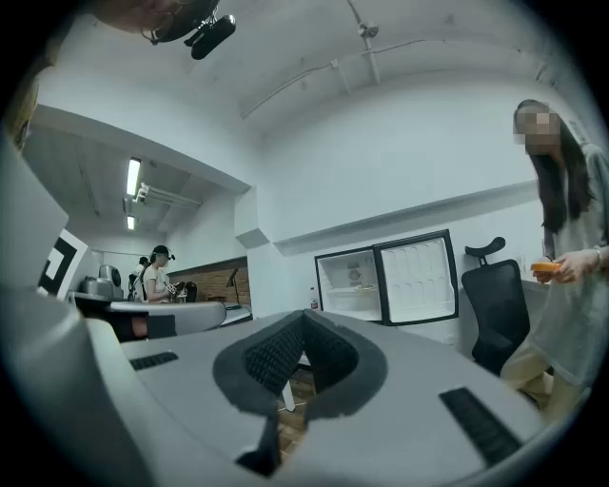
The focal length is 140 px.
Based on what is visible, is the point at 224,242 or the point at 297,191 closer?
the point at 297,191

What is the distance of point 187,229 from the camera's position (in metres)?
2.949

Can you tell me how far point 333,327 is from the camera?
77 millimetres

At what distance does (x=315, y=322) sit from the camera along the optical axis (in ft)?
0.290

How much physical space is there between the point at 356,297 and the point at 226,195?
7.665 ft

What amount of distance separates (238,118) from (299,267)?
6.439 ft

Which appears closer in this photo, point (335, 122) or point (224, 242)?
point (335, 122)

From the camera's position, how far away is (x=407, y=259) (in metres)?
0.626

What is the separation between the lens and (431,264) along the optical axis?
55.8 cm

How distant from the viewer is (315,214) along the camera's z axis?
48.80 inches

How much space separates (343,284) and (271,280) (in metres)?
0.711

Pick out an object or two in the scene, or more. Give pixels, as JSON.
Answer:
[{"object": "cap", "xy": [161, 249]}]

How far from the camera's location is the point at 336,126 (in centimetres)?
122.5

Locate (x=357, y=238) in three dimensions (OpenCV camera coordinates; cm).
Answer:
(44.9, -2.9, 117.3)

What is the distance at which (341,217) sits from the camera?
1.122 metres

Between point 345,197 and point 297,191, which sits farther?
point 297,191

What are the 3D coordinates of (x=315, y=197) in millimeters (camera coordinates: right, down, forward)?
(100, -399, 1256)

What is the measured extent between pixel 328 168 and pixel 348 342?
4.509ft
